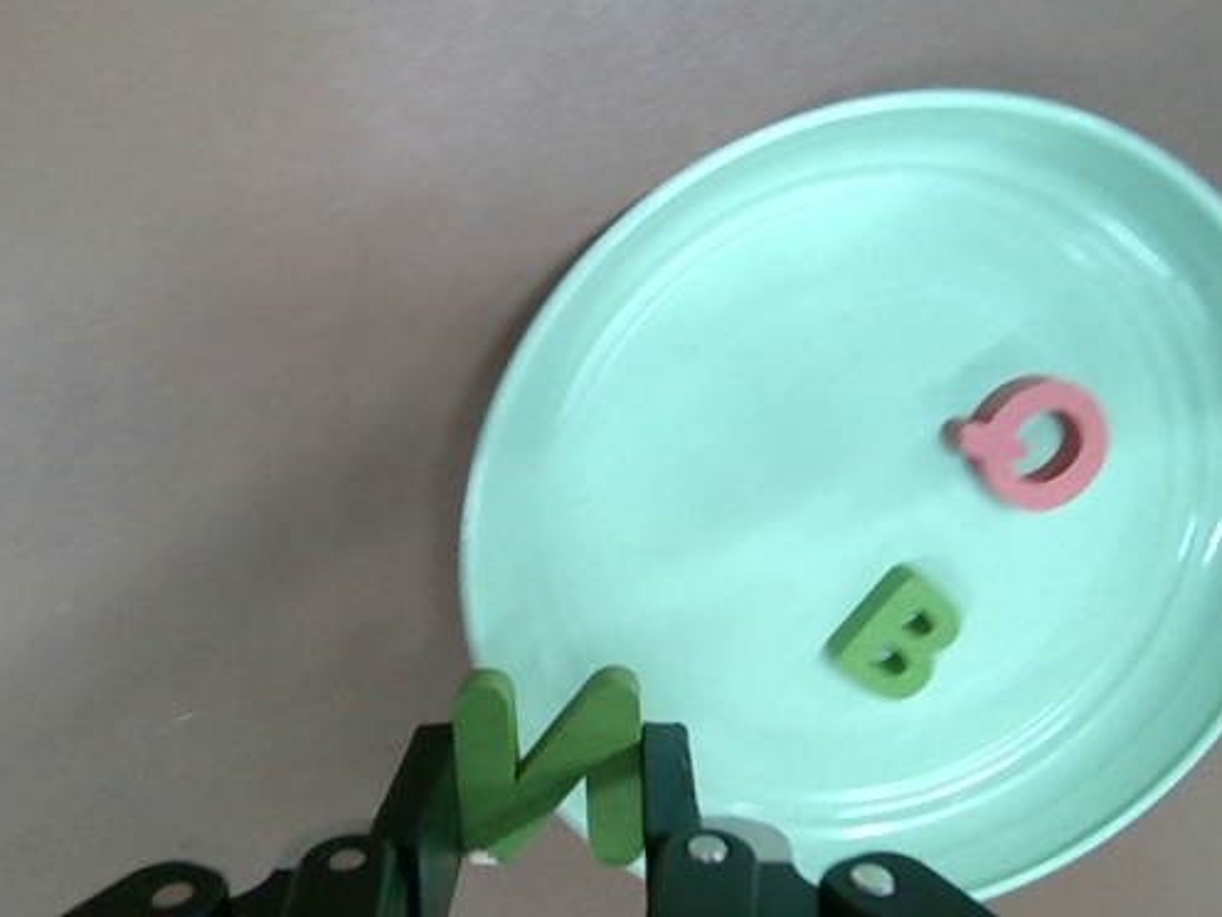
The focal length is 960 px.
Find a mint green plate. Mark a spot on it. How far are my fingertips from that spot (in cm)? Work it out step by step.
Where the fingertips would meet: at (548, 775), depth ≈ 16.4 cm
Mint green plate: at (755, 403), depth ≈ 22.4 cm
Forward = object depth - fingertip depth = 22.4 - 16.4 = 6.0 cm
Right of the fingertips ≈ 4.5 cm
Down from the fingertips ≈ -6.6 cm
Straight-line distance = √(forward² + right² + down²) = √(6.0² + 4.5² + (-6.6)²) = 10.0 cm
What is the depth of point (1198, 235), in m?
0.206
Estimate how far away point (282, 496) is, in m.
0.223
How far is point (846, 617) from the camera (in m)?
0.241
